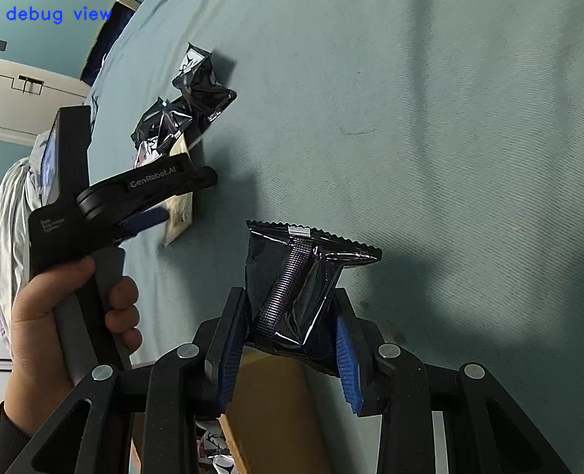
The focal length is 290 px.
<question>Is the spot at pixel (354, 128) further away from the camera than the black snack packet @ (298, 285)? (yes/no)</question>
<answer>Yes</answer>
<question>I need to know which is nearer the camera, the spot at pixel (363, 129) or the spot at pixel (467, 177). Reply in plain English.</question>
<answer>Looks like the spot at pixel (467, 177).</answer>
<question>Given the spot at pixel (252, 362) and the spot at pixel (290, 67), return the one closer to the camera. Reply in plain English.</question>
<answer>It's the spot at pixel (252, 362).</answer>
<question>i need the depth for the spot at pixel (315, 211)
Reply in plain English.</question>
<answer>I'd say 187 millimeters.</answer>
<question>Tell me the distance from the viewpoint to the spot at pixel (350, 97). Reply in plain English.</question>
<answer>It's roughly 173 millimeters from the lens.</answer>
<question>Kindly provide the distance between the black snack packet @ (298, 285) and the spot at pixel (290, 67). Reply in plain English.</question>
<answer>roughly 183 millimeters</answer>
